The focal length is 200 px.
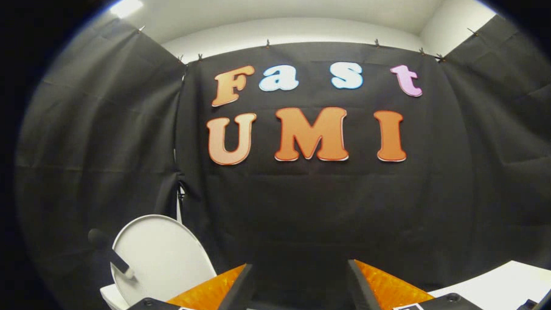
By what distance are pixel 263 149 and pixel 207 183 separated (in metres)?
0.455

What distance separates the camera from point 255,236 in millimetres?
1041

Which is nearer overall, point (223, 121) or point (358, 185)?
point (358, 185)

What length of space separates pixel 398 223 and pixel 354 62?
1148mm

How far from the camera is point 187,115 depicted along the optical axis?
133.9 centimetres

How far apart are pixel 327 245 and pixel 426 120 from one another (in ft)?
3.274

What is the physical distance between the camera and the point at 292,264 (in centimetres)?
94.1

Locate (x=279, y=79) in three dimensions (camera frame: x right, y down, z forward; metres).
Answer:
(0.010, -0.558, 1.205)

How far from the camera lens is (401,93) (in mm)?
974

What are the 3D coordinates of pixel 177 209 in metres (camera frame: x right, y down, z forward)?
(-0.680, 0.390, 1.200)

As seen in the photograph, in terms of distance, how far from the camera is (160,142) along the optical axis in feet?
3.857

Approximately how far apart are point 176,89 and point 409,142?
1.645 metres

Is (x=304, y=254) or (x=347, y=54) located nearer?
(x=304, y=254)

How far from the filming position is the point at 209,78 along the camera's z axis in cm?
138.4

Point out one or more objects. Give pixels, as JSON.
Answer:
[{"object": "lid", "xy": [159, 260]}]

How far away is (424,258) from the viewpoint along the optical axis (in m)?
0.724

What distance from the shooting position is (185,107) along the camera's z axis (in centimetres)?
135.7

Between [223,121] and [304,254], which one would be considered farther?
[223,121]
